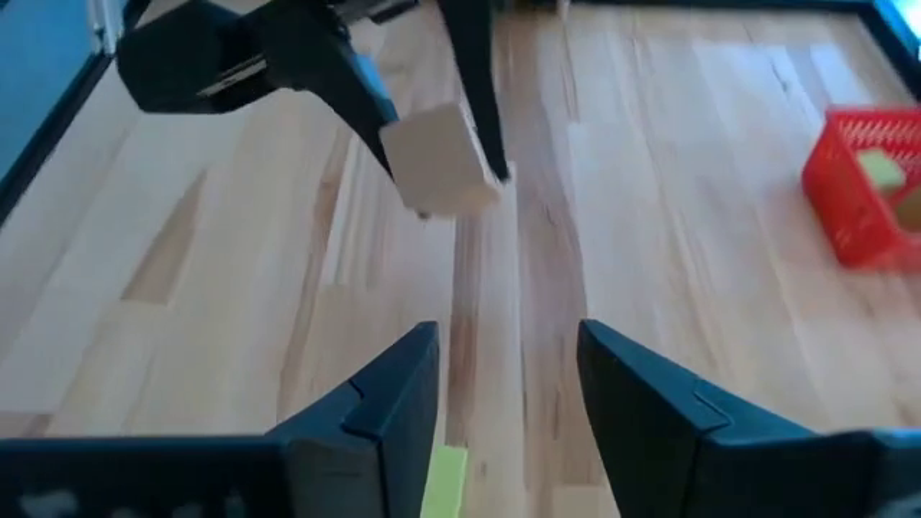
Scanning the gripper right-to-left across the camera view, does it line up with the green block located at (884, 171) after or before crossing where it is now?
Before
If you cut the photo vertically between the green block located at (884, 171) and the tan block located at (446, 182), would the tan block located at (446, 182) be on the left-hand piece?
Yes
Which would a lidar pulse from the camera bounce back from sooner: the green block located at (884, 171) or the tan block located at (446, 182)?
The tan block
In the OpenGL convention, where the camera looks down the negative z axis, which object has a z value nearer to zero, the green block located at (884, 171) or the tan block located at (446, 182)?
The tan block
